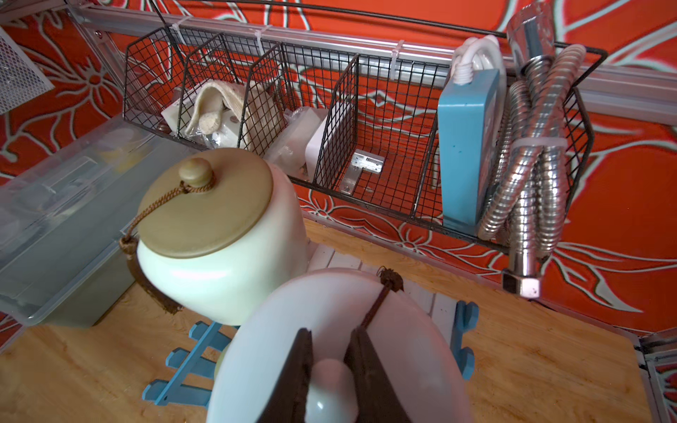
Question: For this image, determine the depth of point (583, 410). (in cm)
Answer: About 38 centimeters.

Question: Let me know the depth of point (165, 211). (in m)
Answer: Close to 0.16 meters.

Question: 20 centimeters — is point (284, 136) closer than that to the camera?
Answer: No

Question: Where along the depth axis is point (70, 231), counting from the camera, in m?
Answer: Roughly 0.42 meters from the viewpoint.

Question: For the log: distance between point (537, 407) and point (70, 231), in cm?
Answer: Estimated: 85 centimeters.

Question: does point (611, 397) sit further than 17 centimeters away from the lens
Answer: Yes

